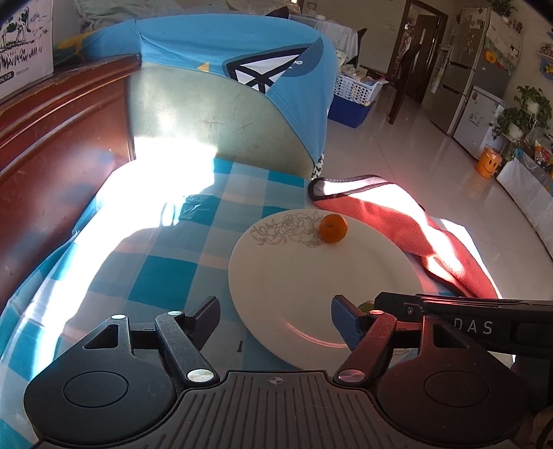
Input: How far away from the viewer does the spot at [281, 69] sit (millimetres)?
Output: ~289 mm
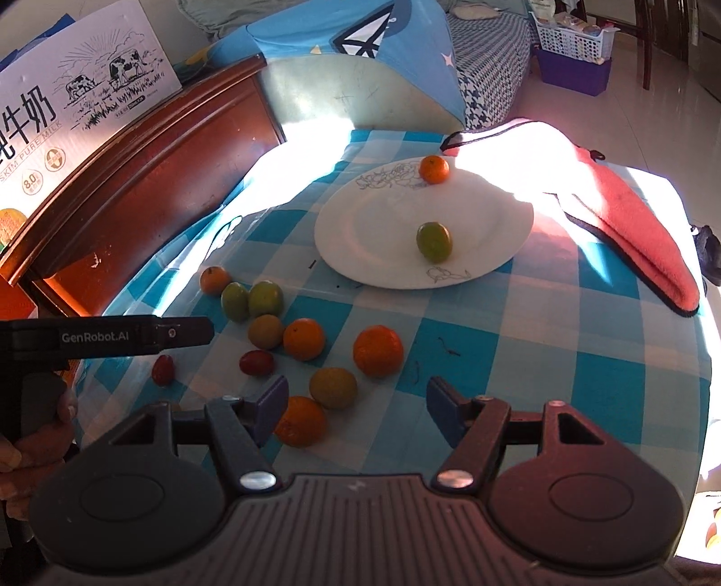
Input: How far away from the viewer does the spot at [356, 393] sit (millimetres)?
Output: ~204 mm
